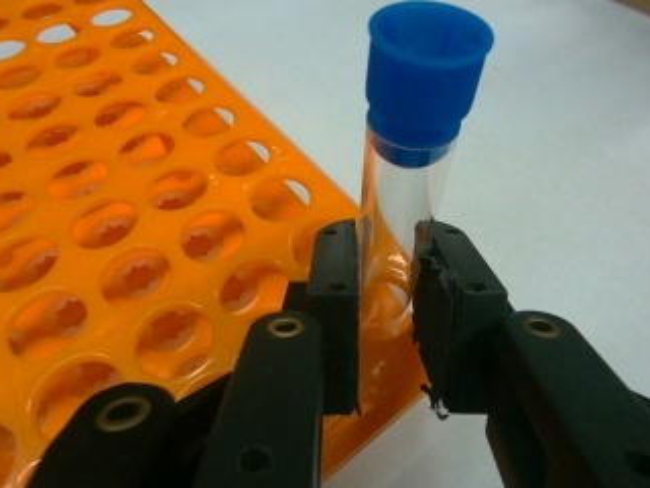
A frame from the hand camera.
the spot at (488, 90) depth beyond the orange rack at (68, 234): 0.12 m
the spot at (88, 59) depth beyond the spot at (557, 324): 0.11 m
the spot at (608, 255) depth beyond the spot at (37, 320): 0.06 m
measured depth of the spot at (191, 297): 0.11 m
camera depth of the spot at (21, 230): 0.13 m
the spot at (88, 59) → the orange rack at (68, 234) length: 0.09 m
